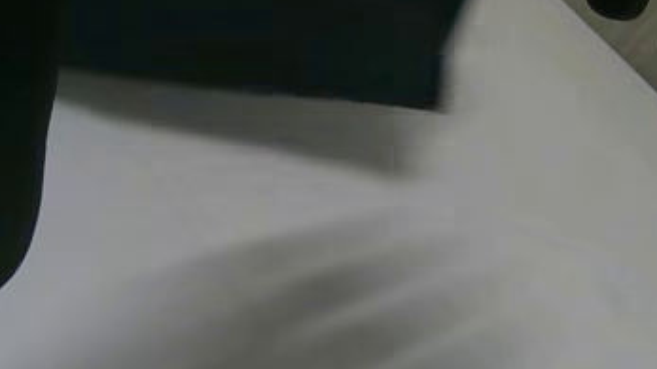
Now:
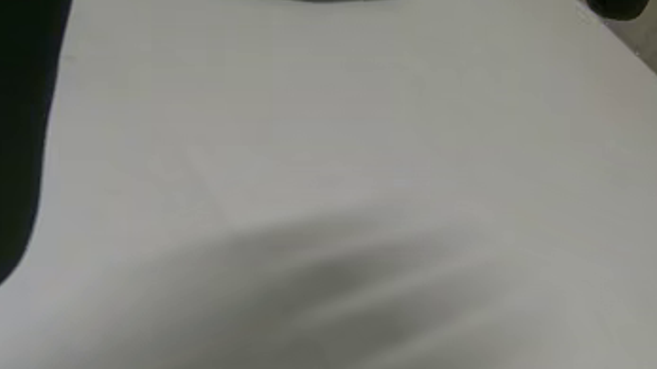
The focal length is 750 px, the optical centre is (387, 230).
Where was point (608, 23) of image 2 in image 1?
[587, 20]
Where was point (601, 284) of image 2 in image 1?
[570, 280]
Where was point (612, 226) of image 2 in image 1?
[583, 222]
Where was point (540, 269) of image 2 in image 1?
[508, 266]
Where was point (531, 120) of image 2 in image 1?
[504, 117]
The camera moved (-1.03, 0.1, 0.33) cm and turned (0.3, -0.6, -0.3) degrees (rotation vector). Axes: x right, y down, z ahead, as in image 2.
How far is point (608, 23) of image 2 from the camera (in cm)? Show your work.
Same point in image 1: (587, 20)
Lens distortion: small
With the camera's turn undone = (587, 20) rotated by (-0.3, 0.6, 0.3) degrees = (596, 25)
Shift in x = 596 - 608 = -12 px
Pixels from centre = 596 - 387 = 209 px
Depth = (focal length * move right - pixels from centre * move ahead) / shift = (750 * (-1.03) - 209 * 0.33) / (-12) = (-772.5 - 68.97) / (-12) = -841.47 / (-12) = 70.1 cm
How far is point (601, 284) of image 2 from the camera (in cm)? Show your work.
Same point in image 1: (570, 280)
Lens distortion: small
With the camera's turn undone = (570, 280) rotated by (-0.3, 0.6, 0.3) degrees = (578, 285)
Shift in x = 578 - 601 = -23 px
Pixels from centre = 578 - 387 = 191 px
Depth = (focal length * move right - pixels from centre * move ahead) / shift = (750 * (-1.03) - 191 * 0.33) / (-23) = (-772.5 - 63.03) / (-23) = -835.53 / (-23) = 36.3 cm
